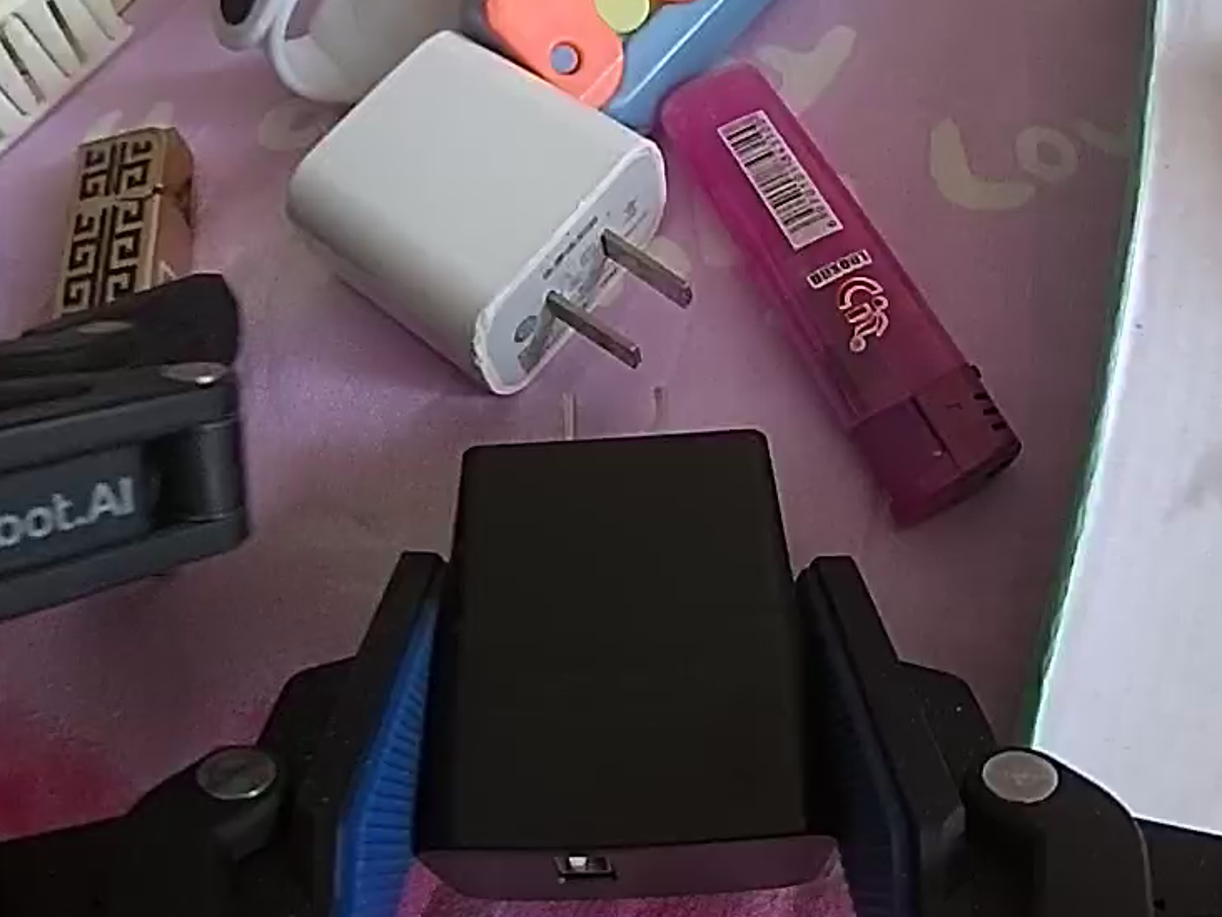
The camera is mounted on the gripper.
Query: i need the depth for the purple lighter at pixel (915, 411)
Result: 0.134 m
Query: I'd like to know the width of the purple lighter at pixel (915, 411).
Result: 0.019 m
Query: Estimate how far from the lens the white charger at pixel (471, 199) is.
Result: 0.144 m
